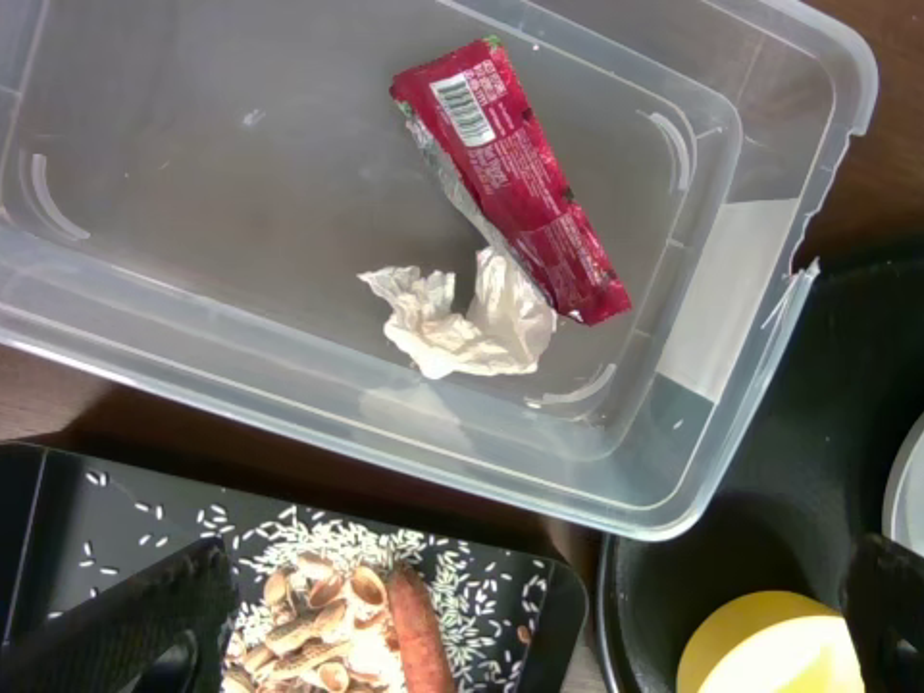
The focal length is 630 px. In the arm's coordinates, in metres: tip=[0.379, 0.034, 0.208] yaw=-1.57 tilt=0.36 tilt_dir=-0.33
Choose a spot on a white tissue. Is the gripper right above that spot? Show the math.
White tissue: at (486, 343)
Spot straight below the gripper: (491, 376)
Gap right in the picture ≈ -0.003 m
Gap up in the picture ≈ 0.015 m
Picture right, in the arm's axes = (cos(yaw), sin(yaw)) = (cos(-1.57), sin(-1.57)) = (0.001, -1.000)
Picture up, in the arm's axes = (-sin(yaw), cos(yaw)) = (1.000, 0.001)
Move = gap right · picture right + gap up · picture up = -0.003 · (0.001, -1.000) + 0.015 · (1.000, 0.001) = (0.015, 0.003) m
New position = tip + move = (0.379, 0.034) + (0.015, 0.003) = (0.394, 0.037) m
Length of the move = √(0.015² + 0.003²) = 0.015 m
Lined up (within 0.02 m)? 0.015 < 0.02, so yes
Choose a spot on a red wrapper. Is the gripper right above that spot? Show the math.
Red wrapper: at (459, 95)
Spot straight below the gripper: (491, 376)
Gap right in the picture ≈ -0.014 m
Gap up in the picture ≈ 0.122 m
Picture right, in the arm's axes = (cos(yaw), sin(yaw)) = (cos(-1.57), sin(-1.57)) = (0.001, -1.000)
Picture up, in the arm's axes = (-sin(yaw), cos(yaw)) = (1.000, 0.001)
Move = gap right · picture right + gap up · picture up = -0.014 · (0.001, -1.000) + 0.122 · (1.000, 0.001) = (0.122, 0.014) m
New position = tip + move = (0.379, 0.034) + (0.122, 0.014) = (0.501, 0.048) m
Length of the move = √(0.122² + 0.014²) = 0.123 m
Lined up (within 0.02 m)? 0.123 ≥ 0.02, so no
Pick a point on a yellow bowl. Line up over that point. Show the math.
Yellow bowl: at (770, 643)
Spot straight below the gripper: (491, 376)
Gap right in the picture ≈ 0.136 m
Gap up in the picture ≈ -0.132 m
Picture right, in the arm's axes = (cos(yaw), sin(yaw)) = (cos(-1.57), sin(-1.57)) = (0.001, -1.000)
Picture up, in the arm's axes = (-sin(yaw), cos(yaw)) = (1.000, 0.001)
Move = gap right · picture right + gap up · picture up = 0.136 · (0.001, -1.000) + (-0.132) · (1.000, 0.001) = (-0.132, -0.136) m
New position = tip + move = (0.379, 0.034) + (-0.132, -0.136) = (0.247, -0.102) m
Length of the move = √((-0.132)² + (-0.136)²) = 0.190 m
Already lined up (within 0.02 m)? 0.190 ≥ 0.02, so no
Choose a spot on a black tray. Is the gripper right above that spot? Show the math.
Black tray: at (921, 310)
Spot straight below the gripper: (491, 376)
Gap right in the picture ≈ 0.231 m
Gap up in the picture ≈ 0.028 m
Picture right, in the arm's axes = (cos(yaw), sin(yaw)) = (cos(-1.57), sin(-1.57)) = (0.001, -1.000)
Picture up, in the arm's axes = (-sin(yaw), cos(yaw)) = (1.000, 0.001)
Move = gap right · picture right + gap up · picture up = 0.231 · (0.001, -1.000) + 0.028 · (1.000, 0.001) = (0.028, -0.231) m
New position = tip + move = (0.379, 0.034) + (0.028, -0.231) = (0.407, -0.197) m
Length of the move = √(0.028² + (-0.231)²) = 0.233 m
Lined up (within 0.02 m)? 0.233 ≥ 0.02, so no
